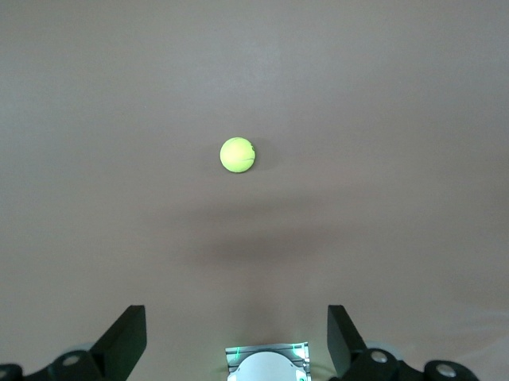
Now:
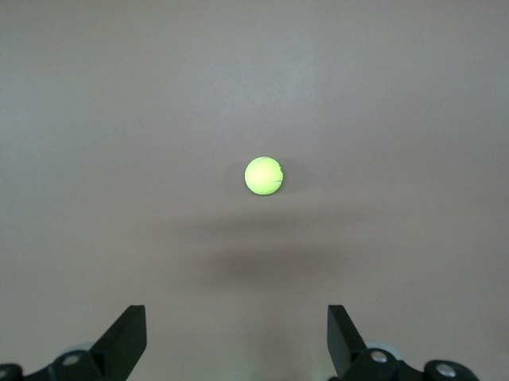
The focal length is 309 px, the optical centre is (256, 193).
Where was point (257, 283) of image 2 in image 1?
[237, 254]
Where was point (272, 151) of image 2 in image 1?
[244, 131]
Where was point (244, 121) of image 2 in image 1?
[217, 105]
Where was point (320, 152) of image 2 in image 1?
[288, 130]
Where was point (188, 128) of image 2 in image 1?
[165, 113]
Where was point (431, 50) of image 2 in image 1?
[386, 32]
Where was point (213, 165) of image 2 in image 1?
[190, 147]
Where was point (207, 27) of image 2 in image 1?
[178, 16]
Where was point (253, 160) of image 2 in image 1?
[227, 141]
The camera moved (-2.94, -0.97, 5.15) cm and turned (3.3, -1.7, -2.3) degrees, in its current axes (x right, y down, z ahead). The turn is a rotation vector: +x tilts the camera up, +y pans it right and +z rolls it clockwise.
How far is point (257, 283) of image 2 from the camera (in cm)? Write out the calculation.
Match in image 1: (237, 254)
Lens distortion: small
Without the rotation = (237, 254) rotated by (-3.3, 1.7, 2.3) degrees = (243, 272)
Disparity in x = 243 - 257 = -14 px
Pixels from centre = 243 - 256 = -13 px
Depth = (focal length * move right - pixels from centre * move ahead) / disparity = (309 * (-2.94) - (-13) * 5.15) / (-14) = (-908.46 - (-66.95)) / (-14) = -841.51 / (-14) = 60.1 cm
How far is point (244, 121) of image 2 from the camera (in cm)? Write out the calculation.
Match in image 1: (217, 105)
Lens distortion: small
Without the rotation = (217, 105) rotated by (-3.3, 1.7, 2.3) degrees = (230, 123)
Disparity in x = 230 - 244 = -14 px
Pixels from centre = 230 - 256 = -26 px
Depth = (focal length * move right - pixels from centre * move ahead) / disparity = (309 * (-2.94) - (-26) * 5.15) / (-14) = (-908.46 - (-133.9)) / (-14) = -774.56 / (-14) = 55.3 cm
